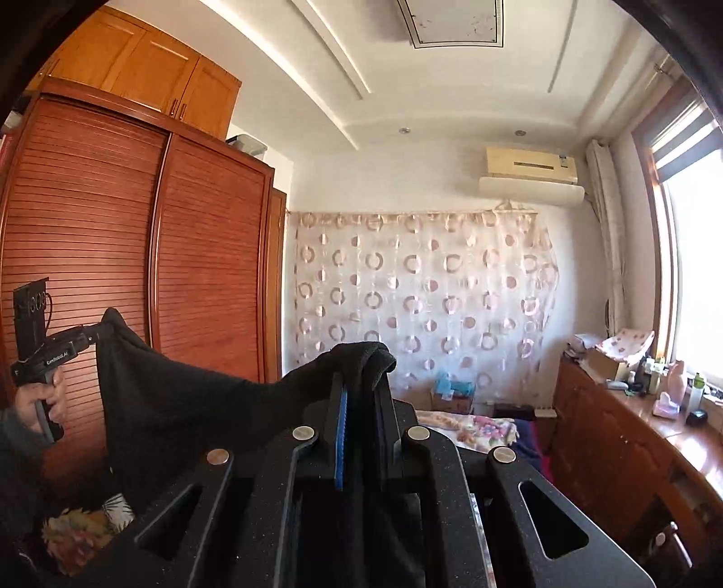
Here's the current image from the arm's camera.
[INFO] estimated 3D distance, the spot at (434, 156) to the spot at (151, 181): 221 centimetres
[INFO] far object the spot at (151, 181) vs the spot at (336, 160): the spot at (336, 160)
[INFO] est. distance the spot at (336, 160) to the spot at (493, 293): 191 centimetres
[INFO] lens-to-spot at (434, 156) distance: 217 centimetres
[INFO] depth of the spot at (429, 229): 221 centimetres
